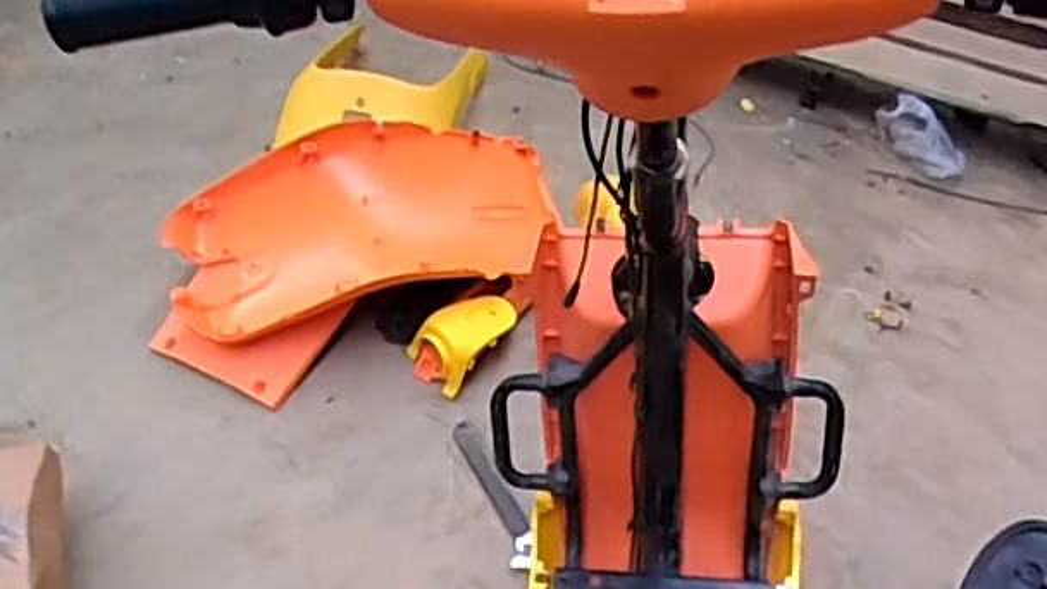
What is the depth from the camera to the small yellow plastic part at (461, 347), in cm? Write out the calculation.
Edge pixels: (495, 295), (423, 381)
Actual span parallel to the image plane ~ 17.3 cm
Apparent span = sqrt((495 - 423)**2 + (381 - 295)**2) = 112 px
Focal length ~ 1010 px
Depth = focal length * actual span / apparent span = 1010 * 17.3 / 112 = 156.0 cm
